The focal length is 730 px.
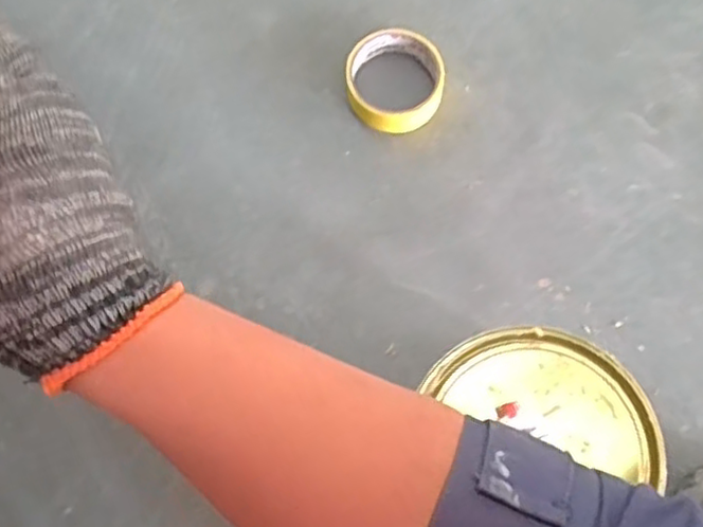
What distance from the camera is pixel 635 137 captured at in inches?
26.46

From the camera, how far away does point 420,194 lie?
0.654 meters

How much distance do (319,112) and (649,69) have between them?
0.317m

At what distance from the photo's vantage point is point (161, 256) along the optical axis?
63.6 centimetres

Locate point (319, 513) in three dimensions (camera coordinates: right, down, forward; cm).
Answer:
(-1.1, 8.4, 24.4)

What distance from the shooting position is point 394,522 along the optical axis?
9.47 inches

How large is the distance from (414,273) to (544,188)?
0.144 metres

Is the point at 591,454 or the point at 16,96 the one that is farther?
the point at 591,454

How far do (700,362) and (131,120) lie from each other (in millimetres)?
545

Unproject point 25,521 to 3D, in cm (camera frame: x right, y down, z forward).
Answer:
(-26.1, 20.7, 58.5)

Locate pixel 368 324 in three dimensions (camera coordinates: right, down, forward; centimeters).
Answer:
(1.5, 5.2, 62.2)

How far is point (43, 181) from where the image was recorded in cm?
22.9

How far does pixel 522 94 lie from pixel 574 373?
312mm

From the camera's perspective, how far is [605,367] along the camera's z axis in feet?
1.569

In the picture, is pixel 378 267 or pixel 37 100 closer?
pixel 37 100

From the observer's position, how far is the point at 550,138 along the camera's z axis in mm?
672

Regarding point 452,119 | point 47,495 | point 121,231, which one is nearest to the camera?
point 121,231

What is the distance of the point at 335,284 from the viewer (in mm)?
630

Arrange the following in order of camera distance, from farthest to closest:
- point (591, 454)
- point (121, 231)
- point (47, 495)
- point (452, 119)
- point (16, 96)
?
point (452, 119)
point (47, 495)
point (591, 454)
point (121, 231)
point (16, 96)

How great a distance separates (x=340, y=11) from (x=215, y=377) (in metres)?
0.545

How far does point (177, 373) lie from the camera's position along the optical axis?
0.805ft

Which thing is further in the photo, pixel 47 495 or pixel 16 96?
pixel 47 495

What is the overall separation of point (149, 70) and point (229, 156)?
0.119 m
